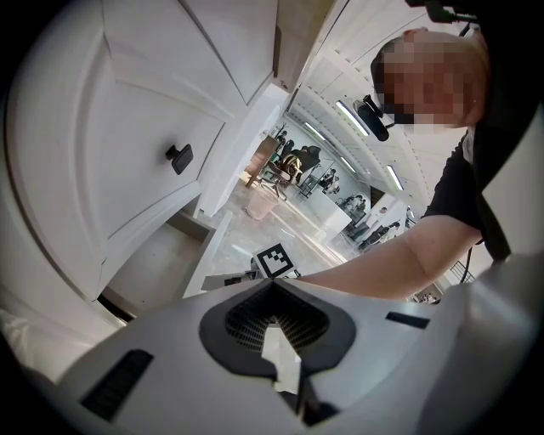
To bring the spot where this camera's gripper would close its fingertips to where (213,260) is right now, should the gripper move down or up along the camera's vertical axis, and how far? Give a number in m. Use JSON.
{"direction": "down", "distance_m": 0.186}

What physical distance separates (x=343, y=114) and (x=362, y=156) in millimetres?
2371

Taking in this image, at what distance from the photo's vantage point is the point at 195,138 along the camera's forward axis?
5.57 inches

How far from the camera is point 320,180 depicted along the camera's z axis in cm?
498.3

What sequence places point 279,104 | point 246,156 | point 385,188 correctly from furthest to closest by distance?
point 385,188, point 246,156, point 279,104

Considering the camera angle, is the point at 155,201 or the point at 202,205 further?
the point at 202,205

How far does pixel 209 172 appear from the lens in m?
0.27

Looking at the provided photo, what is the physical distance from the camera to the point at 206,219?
0.86m

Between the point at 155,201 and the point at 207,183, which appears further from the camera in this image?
the point at 207,183

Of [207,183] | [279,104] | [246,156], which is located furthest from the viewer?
[246,156]

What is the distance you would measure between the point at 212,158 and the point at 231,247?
68.0 centimetres

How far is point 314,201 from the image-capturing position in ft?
13.81

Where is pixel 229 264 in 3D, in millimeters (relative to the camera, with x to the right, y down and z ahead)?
(-251, 275, 697)

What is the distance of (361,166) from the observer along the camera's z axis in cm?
533.2

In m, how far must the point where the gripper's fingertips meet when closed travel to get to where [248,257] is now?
0.77

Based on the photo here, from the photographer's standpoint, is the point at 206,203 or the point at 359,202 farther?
the point at 359,202

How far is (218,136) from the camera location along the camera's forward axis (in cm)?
19.7

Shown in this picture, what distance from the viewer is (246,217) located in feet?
3.94

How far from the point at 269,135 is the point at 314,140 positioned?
5008 mm

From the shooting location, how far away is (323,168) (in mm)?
4928

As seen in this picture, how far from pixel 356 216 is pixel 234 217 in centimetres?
581.5

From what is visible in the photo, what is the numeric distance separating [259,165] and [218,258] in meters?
1.39

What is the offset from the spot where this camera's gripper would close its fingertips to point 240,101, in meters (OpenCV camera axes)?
(-0.062, -0.253, 0.062)

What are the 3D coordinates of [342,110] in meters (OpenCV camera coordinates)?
(2.142, -3.288, 2.962)

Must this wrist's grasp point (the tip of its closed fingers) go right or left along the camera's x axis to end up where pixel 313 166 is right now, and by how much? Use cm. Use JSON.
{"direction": "right", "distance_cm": 75.0}

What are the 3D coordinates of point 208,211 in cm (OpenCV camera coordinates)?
(-46.3, -4.6, 87.4)

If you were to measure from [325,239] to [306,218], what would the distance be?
55.9cm
